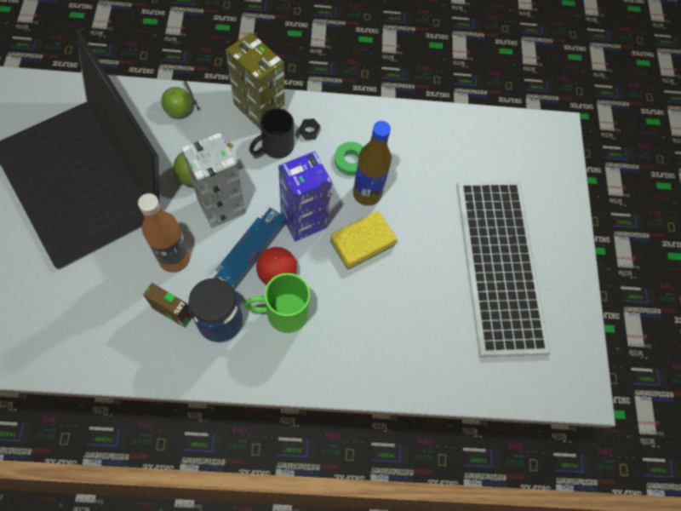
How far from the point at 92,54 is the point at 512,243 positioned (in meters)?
0.85

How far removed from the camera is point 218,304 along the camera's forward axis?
103.7cm

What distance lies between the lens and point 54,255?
1169 mm

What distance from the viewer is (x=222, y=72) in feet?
7.79

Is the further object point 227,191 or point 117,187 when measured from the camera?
point 117,187

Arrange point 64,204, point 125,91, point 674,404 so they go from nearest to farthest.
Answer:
1. point 64,204
2. point 125,91
3. point 674,404

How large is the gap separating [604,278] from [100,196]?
166.9 centimetres

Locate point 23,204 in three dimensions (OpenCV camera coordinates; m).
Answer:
(-0.604, -0.096, 1.204)

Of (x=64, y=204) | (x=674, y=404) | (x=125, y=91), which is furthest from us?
(x=674, y=404)

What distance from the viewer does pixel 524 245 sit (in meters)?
1.24

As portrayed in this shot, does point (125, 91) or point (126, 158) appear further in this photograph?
point (125, 91)

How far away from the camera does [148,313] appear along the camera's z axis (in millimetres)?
1152

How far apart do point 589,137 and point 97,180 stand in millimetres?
1839

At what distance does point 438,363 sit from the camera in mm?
1154

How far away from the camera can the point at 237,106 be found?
52.04 inches

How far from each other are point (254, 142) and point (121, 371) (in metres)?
0.49

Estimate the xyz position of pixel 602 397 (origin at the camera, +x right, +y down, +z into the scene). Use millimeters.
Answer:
(476, 258, 1150)

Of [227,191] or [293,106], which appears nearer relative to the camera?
[227,191]

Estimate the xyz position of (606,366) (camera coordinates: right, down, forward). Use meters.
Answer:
(0.493, 0.206, 1.172)

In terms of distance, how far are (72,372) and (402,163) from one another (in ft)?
2.44

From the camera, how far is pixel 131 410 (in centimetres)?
189.3

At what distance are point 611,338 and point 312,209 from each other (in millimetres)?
1386

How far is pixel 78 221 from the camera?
47.20 inches
